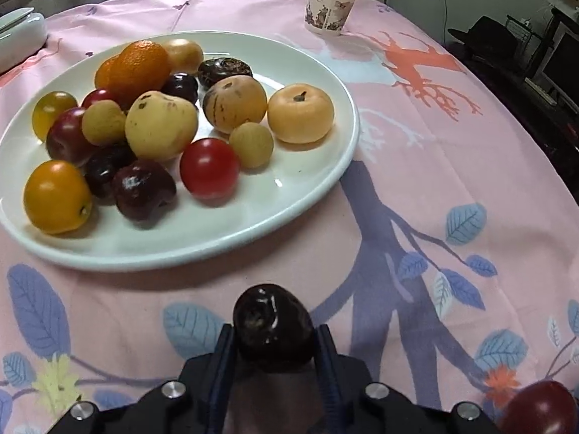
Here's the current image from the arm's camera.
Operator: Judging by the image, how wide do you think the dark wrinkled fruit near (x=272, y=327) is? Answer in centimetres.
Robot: 2.9 cm
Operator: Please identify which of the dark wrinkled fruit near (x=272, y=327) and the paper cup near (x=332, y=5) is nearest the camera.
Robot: the dark wrinkled fruit
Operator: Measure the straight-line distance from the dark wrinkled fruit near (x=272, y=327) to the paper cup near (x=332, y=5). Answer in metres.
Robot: 0.398 m
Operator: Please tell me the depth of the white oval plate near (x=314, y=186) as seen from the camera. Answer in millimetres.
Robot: 140 mm
